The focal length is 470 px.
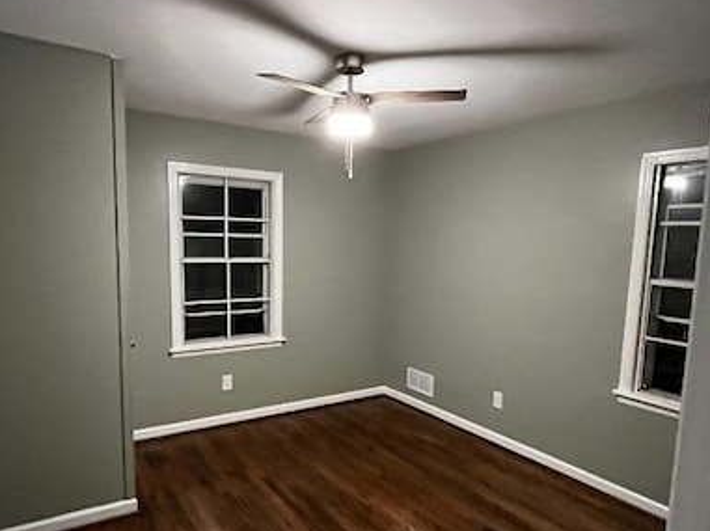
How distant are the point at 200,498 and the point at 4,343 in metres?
1.35

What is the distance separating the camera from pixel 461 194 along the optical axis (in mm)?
3921

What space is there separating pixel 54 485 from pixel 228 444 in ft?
4.22

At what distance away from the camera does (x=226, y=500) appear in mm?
2675

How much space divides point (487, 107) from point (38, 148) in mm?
2553

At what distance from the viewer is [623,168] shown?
2.90 m

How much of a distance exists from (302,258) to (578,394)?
95.2 inches

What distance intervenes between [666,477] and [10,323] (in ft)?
11.7

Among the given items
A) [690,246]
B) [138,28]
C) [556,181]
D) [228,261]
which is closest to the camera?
[138,28]

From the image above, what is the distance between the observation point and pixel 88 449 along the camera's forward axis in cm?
241

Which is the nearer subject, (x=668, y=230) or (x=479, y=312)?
(x=668, y=230)

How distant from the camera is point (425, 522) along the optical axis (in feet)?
8.20

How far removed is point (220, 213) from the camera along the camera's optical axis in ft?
12.7

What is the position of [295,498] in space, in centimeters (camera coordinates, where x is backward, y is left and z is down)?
(-271, 36, 141)

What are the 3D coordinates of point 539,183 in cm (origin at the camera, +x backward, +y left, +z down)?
(-333, -129, -55)

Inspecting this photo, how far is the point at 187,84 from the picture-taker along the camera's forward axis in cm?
281

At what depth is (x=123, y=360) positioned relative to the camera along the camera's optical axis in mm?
2495

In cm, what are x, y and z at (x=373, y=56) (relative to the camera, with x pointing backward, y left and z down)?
(-232, -9, -98)

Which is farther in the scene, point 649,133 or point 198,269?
point 198,269

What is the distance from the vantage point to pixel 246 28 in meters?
2.07

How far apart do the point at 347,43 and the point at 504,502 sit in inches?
105

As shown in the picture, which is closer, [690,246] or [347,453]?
[690,246]

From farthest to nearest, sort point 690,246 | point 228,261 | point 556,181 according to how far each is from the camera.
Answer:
1. point 228,261
2. point 556,181
3. point 690,246
